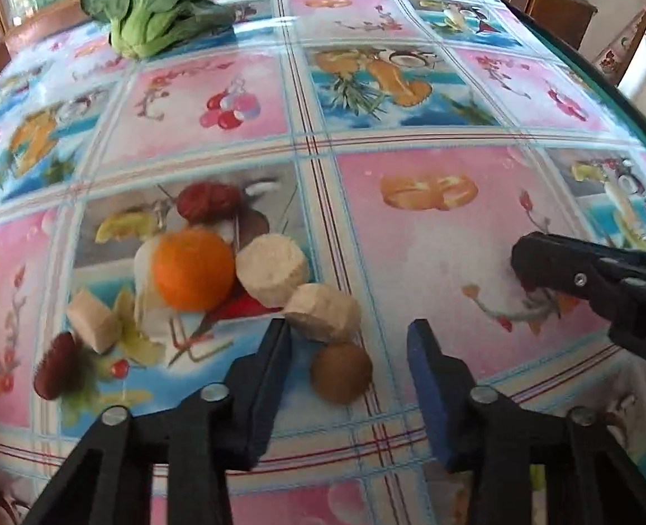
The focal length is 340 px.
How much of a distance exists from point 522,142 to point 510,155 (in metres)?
0.023

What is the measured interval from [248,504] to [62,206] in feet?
0.605

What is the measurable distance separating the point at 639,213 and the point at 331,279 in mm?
226

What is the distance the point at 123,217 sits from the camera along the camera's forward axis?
6.13 inches

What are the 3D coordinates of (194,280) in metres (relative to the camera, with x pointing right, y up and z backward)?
(-0.046, -0.007, -0.116)

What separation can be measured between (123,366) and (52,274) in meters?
0.071

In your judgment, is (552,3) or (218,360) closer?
(218,360)

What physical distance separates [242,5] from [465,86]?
0.267m

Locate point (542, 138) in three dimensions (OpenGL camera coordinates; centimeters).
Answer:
(15.5, 8.7, -19.7)

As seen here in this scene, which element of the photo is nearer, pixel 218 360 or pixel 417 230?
pixel 218 360

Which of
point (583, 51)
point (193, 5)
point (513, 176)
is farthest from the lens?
point (583, 51)

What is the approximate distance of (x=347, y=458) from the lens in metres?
0.106

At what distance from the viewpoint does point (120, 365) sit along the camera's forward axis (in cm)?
11.9

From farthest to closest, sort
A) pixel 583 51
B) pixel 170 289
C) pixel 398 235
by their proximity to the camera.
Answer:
pixel 583 51 > pixel 398 235 > pixel 170 289

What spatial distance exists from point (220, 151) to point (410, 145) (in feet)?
0.352

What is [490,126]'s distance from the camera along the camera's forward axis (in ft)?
0.650

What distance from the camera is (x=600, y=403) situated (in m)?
0.108

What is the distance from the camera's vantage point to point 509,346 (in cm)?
12.5

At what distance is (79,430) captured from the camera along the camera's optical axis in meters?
0.103

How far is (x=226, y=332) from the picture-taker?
5.07 inches

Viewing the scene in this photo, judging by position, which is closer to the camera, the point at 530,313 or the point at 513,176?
the point at 530,313

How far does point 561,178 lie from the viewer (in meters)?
0.177

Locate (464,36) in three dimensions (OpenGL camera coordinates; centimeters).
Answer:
(14.6, 23.8, -28.3)
